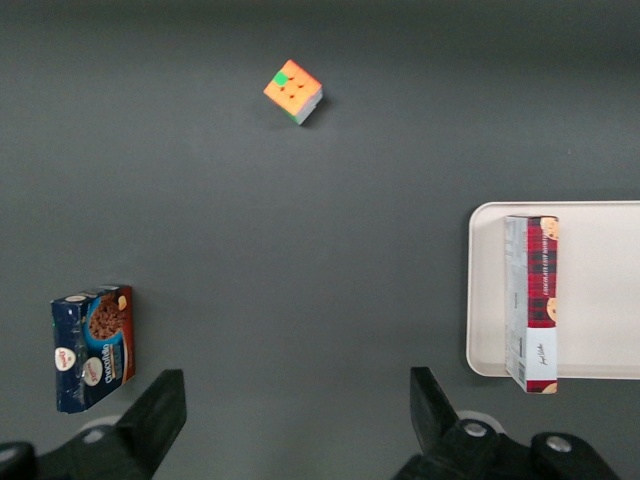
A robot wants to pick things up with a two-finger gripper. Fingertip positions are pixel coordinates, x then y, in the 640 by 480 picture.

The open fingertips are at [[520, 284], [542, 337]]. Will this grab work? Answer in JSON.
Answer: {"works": false, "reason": "too_narrow"}

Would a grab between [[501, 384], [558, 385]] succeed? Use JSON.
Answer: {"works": false, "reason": "off_balance"}

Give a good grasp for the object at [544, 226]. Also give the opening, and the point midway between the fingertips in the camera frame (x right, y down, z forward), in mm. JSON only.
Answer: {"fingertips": [[502, 300], [560, 298]], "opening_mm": 76, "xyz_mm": [284, 74, 526]}

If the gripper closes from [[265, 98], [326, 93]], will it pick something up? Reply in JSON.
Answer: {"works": true}

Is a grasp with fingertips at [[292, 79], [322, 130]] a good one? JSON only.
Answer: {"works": false, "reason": "finger_hits_object"}

